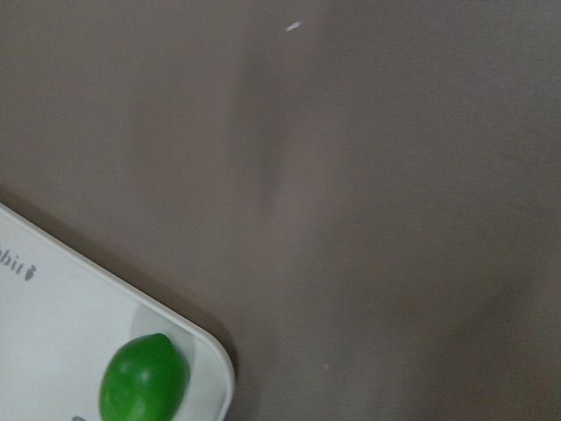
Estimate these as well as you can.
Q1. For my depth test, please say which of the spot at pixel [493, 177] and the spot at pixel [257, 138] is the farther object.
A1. the spot at pixel [257, 138]

